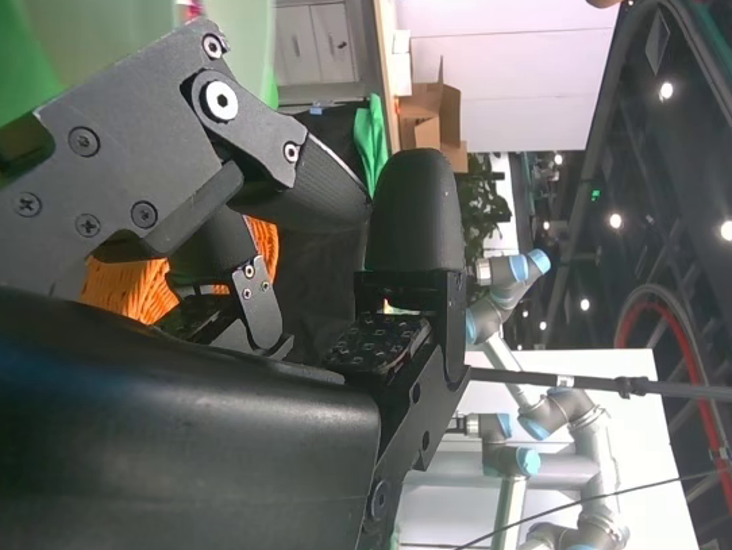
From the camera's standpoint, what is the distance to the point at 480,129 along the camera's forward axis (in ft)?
9.725

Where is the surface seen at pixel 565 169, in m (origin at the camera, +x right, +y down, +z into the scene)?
(2.302, -1.217, 5.948)

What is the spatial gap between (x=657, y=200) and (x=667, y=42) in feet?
4.810

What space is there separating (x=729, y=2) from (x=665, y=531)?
416.5 centimetres

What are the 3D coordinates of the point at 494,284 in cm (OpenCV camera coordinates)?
(35.9, 2.6, 144.4)

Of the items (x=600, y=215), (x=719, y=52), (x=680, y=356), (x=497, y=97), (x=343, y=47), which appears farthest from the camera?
(x=600, y=215)

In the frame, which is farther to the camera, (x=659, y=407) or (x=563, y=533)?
(x=659, y=407)

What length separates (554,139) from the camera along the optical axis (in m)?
3.028

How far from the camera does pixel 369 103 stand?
4.862 ft

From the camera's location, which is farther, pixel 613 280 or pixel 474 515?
pixel 613 280

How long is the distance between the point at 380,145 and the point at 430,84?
1.361m

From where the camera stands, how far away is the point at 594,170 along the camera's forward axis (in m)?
5.938

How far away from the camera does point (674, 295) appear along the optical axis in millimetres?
4909

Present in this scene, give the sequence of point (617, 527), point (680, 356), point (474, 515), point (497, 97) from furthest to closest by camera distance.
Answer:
point (680, 356) > point (497, 97) > point (474, 515) > point (617, 527)

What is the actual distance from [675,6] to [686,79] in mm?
606

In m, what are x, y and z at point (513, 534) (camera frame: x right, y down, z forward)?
(0.399, 0.700, 1.387)

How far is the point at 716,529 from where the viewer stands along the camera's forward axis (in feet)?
13.273

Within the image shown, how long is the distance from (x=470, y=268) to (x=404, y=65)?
1.357 meters

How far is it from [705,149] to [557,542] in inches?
151.53

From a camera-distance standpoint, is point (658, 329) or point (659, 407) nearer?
point (659, 407)

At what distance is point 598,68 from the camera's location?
8.710ft

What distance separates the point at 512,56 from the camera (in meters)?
2.607

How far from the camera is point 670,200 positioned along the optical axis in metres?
4.994
